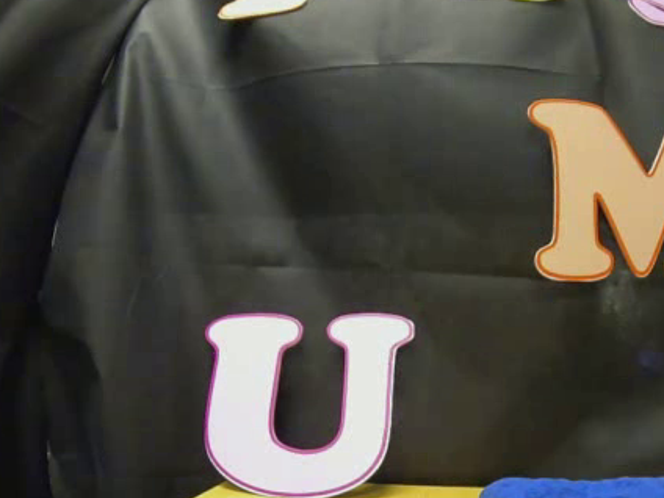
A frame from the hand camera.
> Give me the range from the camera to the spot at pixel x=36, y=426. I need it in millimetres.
approximately 601 millimetres
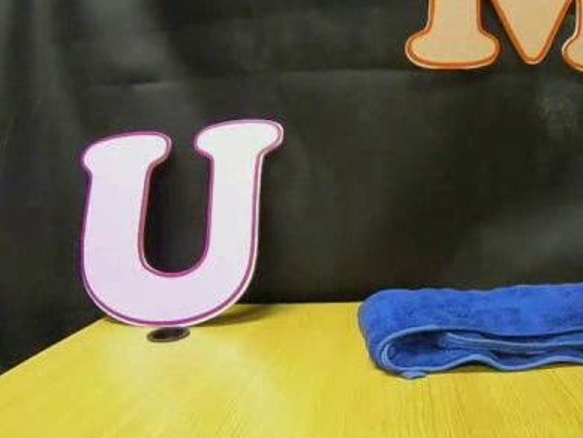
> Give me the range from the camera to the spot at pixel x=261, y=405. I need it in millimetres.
approximately 351 millimetres
